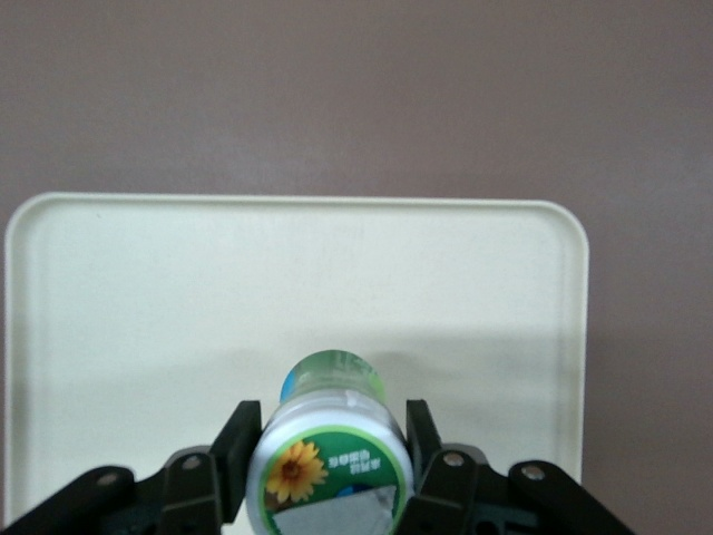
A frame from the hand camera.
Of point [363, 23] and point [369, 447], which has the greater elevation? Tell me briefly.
Of point [363, 23] and point [369, 447], point [369, 447] is higher.
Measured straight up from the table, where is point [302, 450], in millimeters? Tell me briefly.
Relative to the table, the height of point [302, 450] is 168mm.
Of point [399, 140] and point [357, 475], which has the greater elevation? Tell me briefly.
The one that's higher is point [357, 475].
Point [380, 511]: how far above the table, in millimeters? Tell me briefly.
Relative to the table, the height of point [380, 511] is 165mm.
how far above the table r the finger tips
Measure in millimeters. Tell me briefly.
To bring its tips level with the table, the hand must descend 143mm.
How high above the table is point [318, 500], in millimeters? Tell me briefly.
Point [318, 500] is 167mm above the table.
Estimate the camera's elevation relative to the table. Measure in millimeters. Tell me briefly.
The camera is 297mm above the table.
